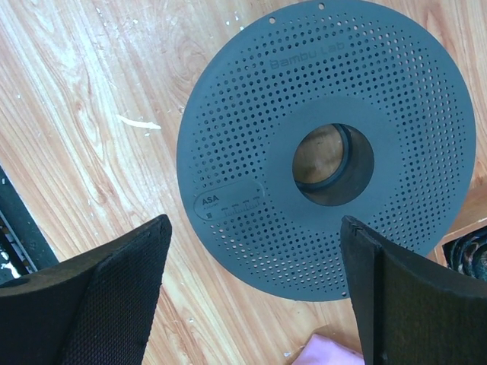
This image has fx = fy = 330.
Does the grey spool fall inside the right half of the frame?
yes
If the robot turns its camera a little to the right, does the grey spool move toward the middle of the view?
yes
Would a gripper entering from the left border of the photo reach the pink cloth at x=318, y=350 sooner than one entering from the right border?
no
